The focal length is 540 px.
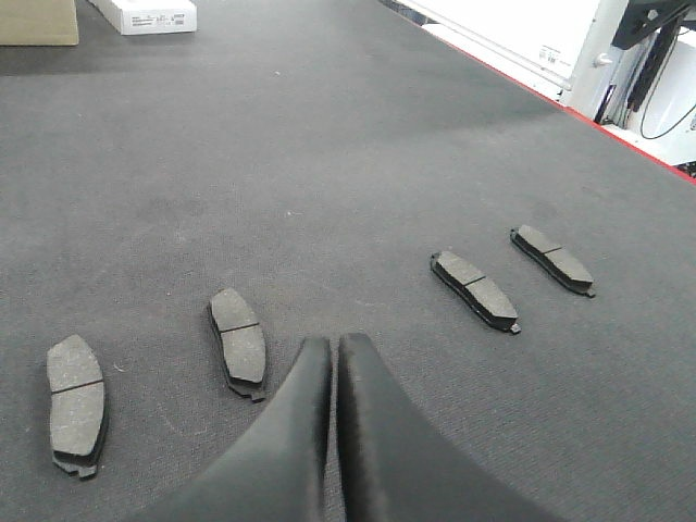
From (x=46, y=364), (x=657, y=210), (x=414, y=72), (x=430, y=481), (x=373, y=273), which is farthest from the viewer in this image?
(x=414, y=72)

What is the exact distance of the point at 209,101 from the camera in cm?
78.3

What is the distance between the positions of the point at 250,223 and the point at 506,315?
0.267m

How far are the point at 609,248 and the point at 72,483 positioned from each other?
1.880 ft

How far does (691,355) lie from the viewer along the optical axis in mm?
496

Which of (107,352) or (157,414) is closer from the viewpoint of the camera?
(157,414)

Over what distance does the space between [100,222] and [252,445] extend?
497 millimetres

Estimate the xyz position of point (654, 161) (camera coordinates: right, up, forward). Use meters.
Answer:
(0.494, 0.118, 0.830)

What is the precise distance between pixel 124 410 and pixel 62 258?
0.177m

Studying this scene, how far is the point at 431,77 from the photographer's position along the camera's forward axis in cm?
100.7

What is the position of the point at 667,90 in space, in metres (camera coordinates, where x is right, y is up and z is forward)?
(0.957, 0.421, 1.542)

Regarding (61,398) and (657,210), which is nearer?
(61,398)

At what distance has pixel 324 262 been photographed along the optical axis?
52.5cm

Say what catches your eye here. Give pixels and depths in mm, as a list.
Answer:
- white machine housing (522, 44): 1076 mm

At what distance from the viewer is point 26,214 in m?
0.519

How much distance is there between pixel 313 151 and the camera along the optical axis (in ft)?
2.315

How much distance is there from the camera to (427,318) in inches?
19.05

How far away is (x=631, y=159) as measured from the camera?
2.714 feet
